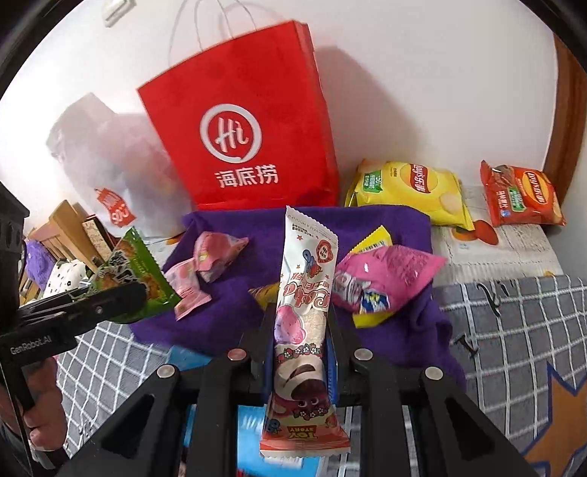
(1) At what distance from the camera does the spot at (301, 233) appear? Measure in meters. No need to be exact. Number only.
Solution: 0.12
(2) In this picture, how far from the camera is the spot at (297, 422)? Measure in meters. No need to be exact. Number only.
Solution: 0.07
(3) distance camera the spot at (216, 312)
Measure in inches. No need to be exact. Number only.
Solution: 10
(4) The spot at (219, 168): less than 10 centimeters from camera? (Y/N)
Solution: N.
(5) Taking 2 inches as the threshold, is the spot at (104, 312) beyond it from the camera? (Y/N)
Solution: Y.
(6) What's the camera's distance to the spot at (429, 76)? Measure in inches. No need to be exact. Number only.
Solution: 10
